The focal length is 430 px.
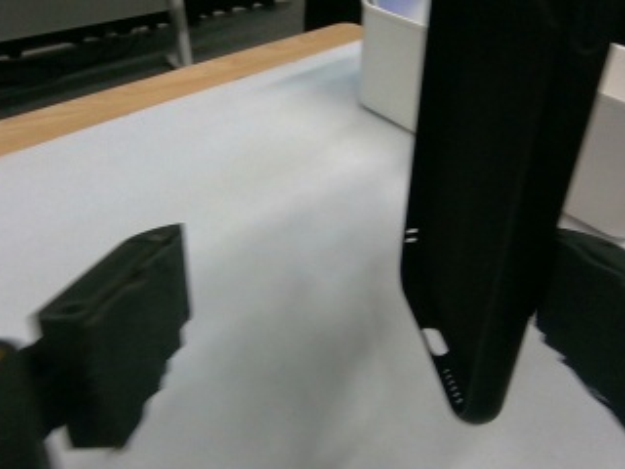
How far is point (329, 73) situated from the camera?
473mm

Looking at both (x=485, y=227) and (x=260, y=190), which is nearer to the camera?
(x=485, y=227)

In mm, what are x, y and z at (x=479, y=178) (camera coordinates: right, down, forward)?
(38, -13, 94)

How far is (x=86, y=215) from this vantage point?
0.293 meters

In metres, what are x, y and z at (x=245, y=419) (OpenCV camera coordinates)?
(-0.032, 0.088, 0.201)

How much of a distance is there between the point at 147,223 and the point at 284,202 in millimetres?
95

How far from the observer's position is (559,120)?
0.068 meters

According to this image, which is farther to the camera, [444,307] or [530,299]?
[444,307]

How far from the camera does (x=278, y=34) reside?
2.182 m

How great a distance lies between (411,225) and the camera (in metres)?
0.172

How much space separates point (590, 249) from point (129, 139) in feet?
1.175

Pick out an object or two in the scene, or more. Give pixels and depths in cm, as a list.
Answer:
- case (485, 235): 9.2 cm

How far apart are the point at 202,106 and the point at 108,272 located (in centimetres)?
35.9

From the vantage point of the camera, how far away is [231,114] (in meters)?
0.398

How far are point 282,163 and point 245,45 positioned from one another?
192.7cm

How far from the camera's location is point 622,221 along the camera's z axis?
28.8cm

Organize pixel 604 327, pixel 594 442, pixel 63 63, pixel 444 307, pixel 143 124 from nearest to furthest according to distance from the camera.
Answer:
pixel 604 327, pixel 444 307, pixel 594 442, pixel 143 124, pixel 63 63

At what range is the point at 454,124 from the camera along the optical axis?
0.112 m
